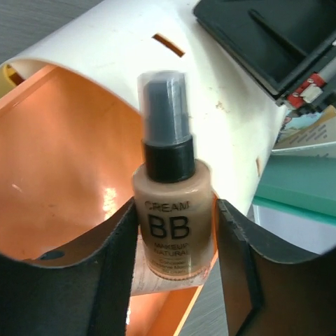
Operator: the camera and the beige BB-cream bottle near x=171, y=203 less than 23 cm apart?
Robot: Yep.
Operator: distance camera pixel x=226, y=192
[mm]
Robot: About 178 mm.
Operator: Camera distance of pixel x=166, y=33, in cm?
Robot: About 17.6 cm.
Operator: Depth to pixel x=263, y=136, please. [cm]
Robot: About 21.6 cm.
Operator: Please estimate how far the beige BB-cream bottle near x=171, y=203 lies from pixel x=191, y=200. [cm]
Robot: About 0.9 cm.
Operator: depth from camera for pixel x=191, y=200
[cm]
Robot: About 12.1 cm.
